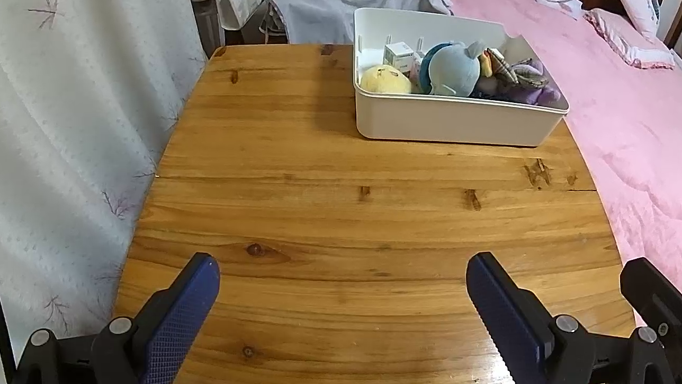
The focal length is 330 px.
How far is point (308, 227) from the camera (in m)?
0.363
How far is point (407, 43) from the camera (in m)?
0.564
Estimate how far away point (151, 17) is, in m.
0.523
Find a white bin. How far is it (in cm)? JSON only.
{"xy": [384, 116], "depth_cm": 40.0}
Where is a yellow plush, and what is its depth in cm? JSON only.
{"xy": [380, 78], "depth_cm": 43.5}
